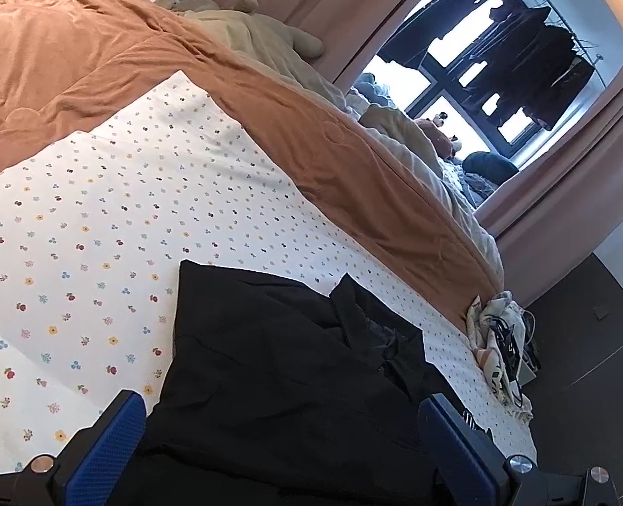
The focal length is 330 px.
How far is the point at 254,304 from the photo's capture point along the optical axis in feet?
0.986

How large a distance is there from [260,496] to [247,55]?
0.810m

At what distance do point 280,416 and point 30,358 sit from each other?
0.184 metres

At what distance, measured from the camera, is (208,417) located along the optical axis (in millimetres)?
190

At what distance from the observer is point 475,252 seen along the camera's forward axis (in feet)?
2.638

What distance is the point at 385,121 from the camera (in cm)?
95.8

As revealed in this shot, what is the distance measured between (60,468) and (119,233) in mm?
266

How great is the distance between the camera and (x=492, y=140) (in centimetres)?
204.1

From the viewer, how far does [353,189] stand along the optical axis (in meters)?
0.634

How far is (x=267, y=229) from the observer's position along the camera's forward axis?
1.512ft

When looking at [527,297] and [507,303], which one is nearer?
[507,303]

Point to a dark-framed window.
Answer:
(469,92)

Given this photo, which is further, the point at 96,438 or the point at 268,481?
the point at 268,481

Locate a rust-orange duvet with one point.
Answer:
[13,81]

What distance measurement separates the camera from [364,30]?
3.547ft

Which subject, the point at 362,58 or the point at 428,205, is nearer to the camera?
the point at 428,205

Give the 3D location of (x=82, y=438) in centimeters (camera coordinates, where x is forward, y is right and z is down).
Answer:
(6.5, -6.4, 5.0)

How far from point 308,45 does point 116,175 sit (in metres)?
1.107

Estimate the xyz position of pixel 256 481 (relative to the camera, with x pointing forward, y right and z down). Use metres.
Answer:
(0.185, -0.035, 0.155)
